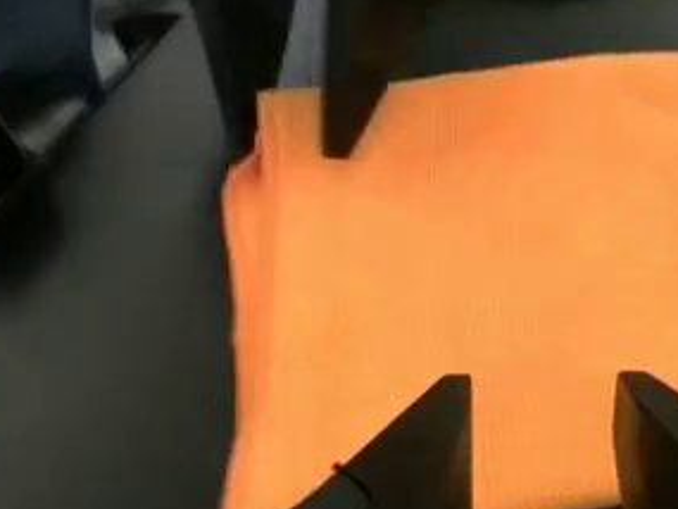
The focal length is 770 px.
Depth estimate for the surface at (603, 474), please. Roughly is fine. Tell me briefly.
0.18 m from the camera.
Camera-to-surface at (584, 338) range? Roughly is fine. Answer in a sentence.
It's roughly 0.22 m from the lens.
How far does the surface at (198, 110) lie from the point of view of this shot? Roughly is fine. Tell me briefly.
0.34 m.
Tell me how far into the scene the surface at (398, 193) sits, measured from the camera. Roughly is fine. Tell me briefly.
0.27 m or so.
